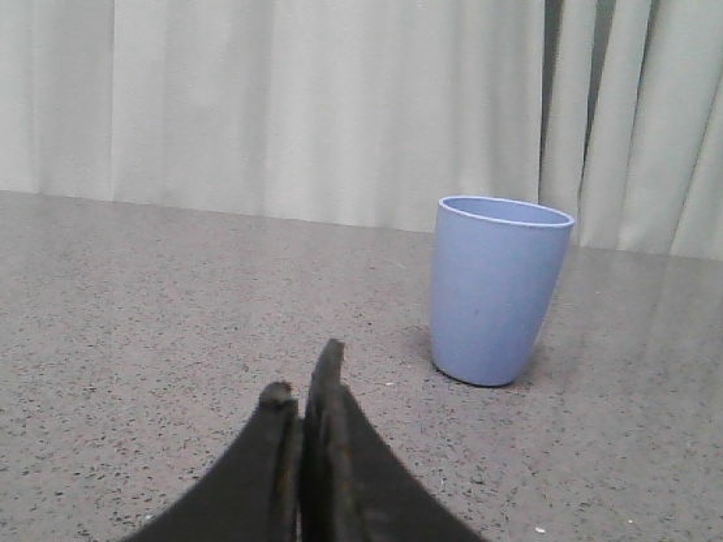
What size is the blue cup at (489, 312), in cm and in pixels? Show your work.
Physical span ≈ 12.2 cm
Edges: (477, 385), (508, 200)
Apparent span = √((508 − 477)² + (385 − 200)²) = 188 px
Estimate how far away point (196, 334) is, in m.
0.425
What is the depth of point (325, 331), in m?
0.453
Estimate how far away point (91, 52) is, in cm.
71.7
